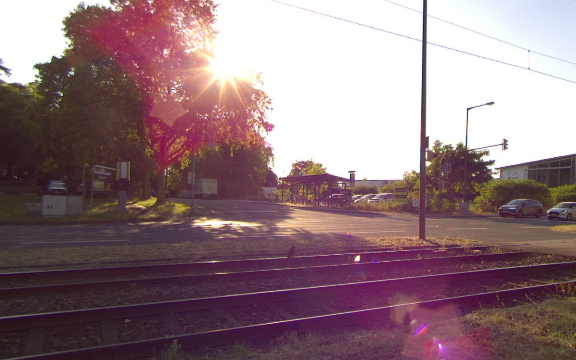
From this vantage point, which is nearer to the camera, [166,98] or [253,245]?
[253,245]

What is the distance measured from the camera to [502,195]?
45345mm

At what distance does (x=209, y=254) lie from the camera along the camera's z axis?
33.4 feet

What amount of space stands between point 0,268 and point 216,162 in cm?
7117

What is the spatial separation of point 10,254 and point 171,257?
10.3 feet

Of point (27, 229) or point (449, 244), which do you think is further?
point (27, 229)

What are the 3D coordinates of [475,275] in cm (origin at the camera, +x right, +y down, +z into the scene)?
(372, 182, 818)

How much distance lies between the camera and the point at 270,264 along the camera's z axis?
31.3 ft

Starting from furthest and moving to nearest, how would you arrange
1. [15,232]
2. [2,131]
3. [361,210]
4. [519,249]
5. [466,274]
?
[2,131] > [361,210] > [15,232] > [519,249] > [466,274]

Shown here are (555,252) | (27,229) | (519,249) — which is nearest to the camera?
(555,252)

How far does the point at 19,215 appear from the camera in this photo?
23.4 m

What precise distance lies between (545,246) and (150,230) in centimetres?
1417

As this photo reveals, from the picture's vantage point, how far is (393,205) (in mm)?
41425

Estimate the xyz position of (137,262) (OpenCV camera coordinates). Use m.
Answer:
(-3.19, 1.69, 9.31)

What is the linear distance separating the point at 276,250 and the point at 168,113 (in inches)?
1088

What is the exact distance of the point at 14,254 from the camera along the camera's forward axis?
9.22 metres

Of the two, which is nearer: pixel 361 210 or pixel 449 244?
pixel 449 244

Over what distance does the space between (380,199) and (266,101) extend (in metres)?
15.8

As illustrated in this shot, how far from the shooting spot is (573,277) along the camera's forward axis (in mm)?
7316

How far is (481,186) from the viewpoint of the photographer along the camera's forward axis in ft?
173

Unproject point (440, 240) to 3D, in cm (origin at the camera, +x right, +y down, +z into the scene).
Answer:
(502, 190, 1367)

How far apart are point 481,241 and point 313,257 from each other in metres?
6.50

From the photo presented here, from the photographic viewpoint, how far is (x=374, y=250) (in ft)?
37.3
